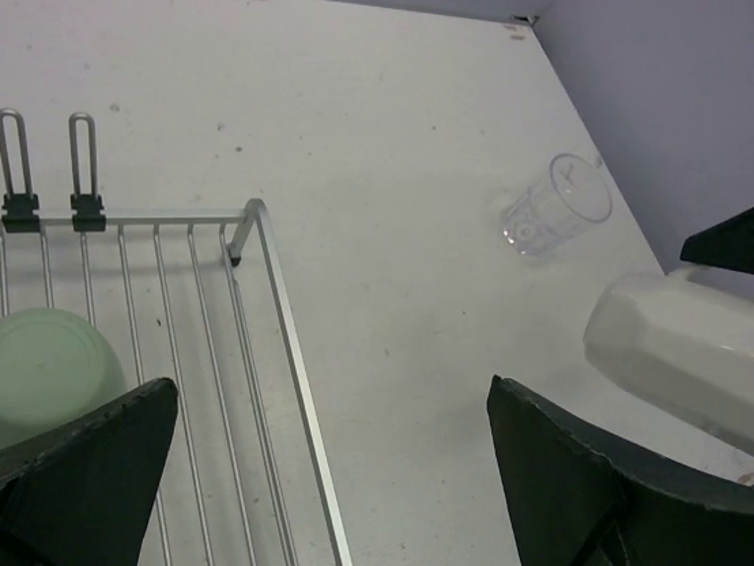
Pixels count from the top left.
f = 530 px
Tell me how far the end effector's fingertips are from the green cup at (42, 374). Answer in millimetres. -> Around 140 mm, I'd say.
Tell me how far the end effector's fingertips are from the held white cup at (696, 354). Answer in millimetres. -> Around 225 mm, I'd say.
